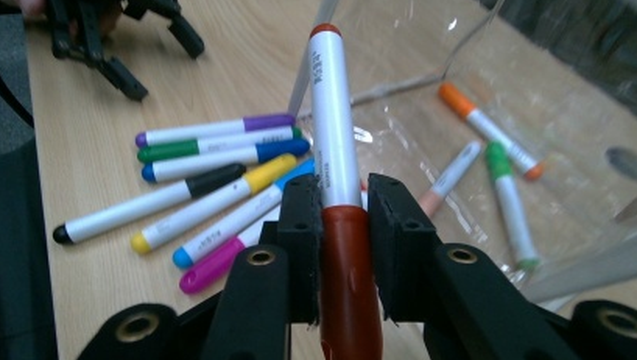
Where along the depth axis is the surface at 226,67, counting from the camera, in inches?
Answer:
Estimated at 14.1 in.
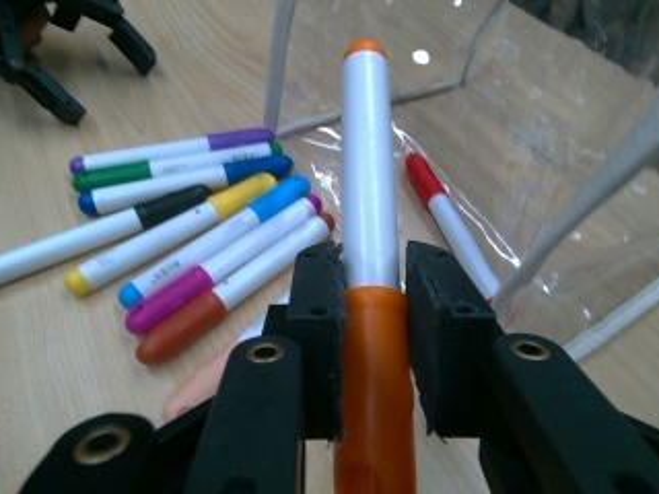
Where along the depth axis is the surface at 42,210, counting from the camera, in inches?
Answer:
Estimated at 11.0 in.
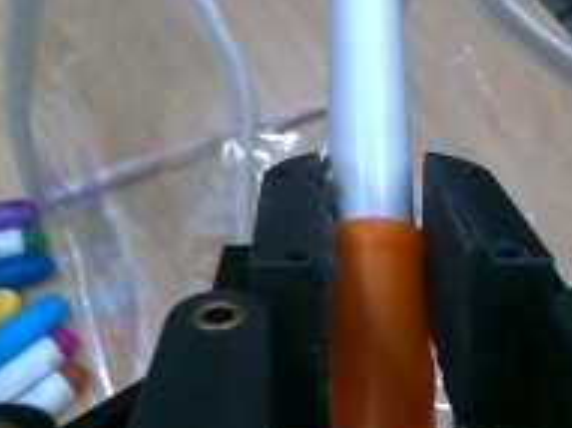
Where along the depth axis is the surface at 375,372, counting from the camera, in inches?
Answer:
Estimated at 3.4 in.
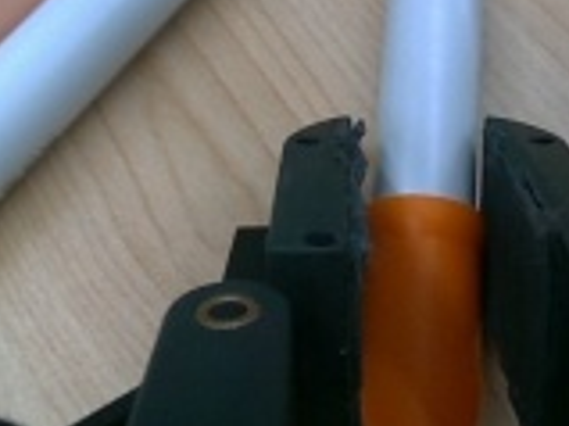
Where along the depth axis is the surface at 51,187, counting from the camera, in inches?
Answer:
Estimated at 4.7 in.
